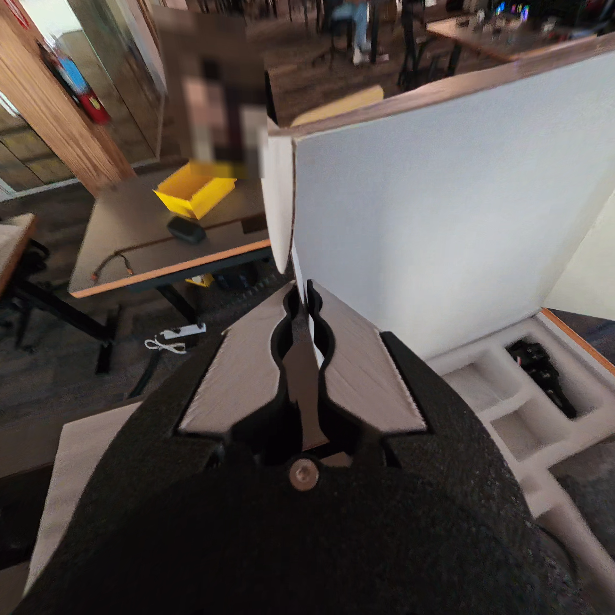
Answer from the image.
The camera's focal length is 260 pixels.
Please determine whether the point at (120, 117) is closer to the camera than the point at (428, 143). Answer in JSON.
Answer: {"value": false}
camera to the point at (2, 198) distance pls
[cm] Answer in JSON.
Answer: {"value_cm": 308.8}
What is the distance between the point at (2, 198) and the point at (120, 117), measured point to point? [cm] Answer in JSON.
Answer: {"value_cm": 178.5}
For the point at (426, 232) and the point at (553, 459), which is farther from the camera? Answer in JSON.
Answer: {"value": "point at (553, 459)"}
